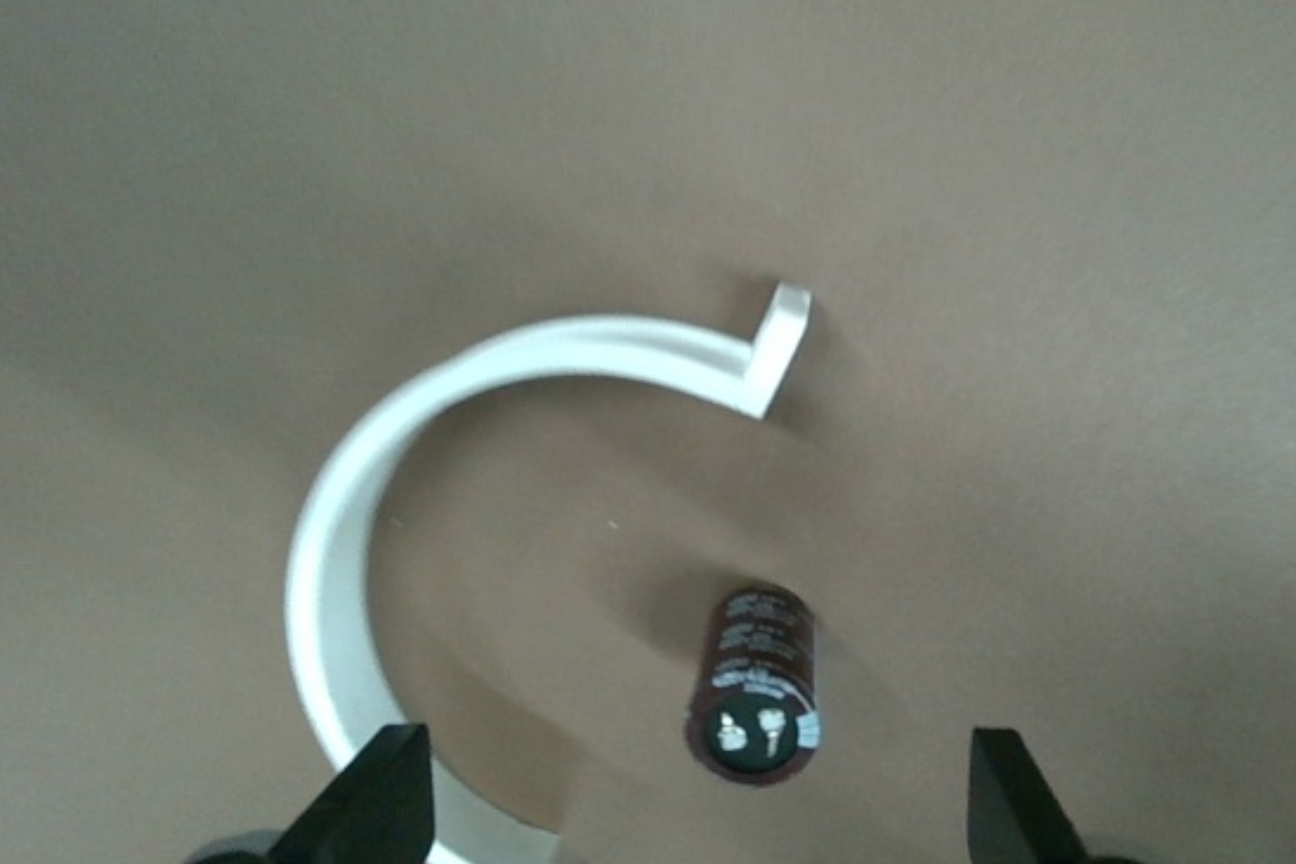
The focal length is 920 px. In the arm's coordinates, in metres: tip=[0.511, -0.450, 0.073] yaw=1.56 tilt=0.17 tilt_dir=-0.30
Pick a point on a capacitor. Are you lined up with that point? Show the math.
Capacitor: at (756, 681)
Where the gripper would land: (716, 689)
Offset right in the image: about 0.009 m
Offset up in the image: about 0.002 m
Image right, in the arm's axes = (cos(yaw), sin(yaw)) = (cos(1.56), sin(1.56)) = (0.011, 1.000)
Image up, in the arm's axes = (-sin(yaw), cos(yaw)) = (-1.000, 0.011)
Move = offset right * image right + offset up * image up = 0.009 * (0.011, 1.000) + 0.002 * (-1.000, 0.011) = (-0.002, 0.009) m
Target = tip + move = (0.511, -0.450) + (-0.002, 0.009) = (0.509, -0.441) m
Distance to move = sqrt((-0.002)^2 + 0.009^2) = 0.009 m
Lined up (within 0.02 m)? 0.009 < 0.02, so yes
